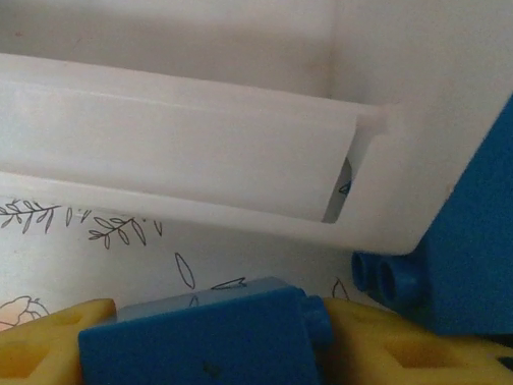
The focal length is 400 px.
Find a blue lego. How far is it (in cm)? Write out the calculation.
Position in the image: (226, 348)
Opposite edges: (79, 346), (328, 344)
Apparent size = √((328 - 79)² + (346 - 344)²) = 249 px
Real size ≈ 4.3 cm
Distance = focal length × real size / apparent size = 400 × 4.3 / 249 = 6.9 cm
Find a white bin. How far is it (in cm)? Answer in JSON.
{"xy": [278, 43], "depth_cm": 10.9}
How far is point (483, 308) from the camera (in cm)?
6.6
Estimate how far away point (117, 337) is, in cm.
6.7
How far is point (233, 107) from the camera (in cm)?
6.4
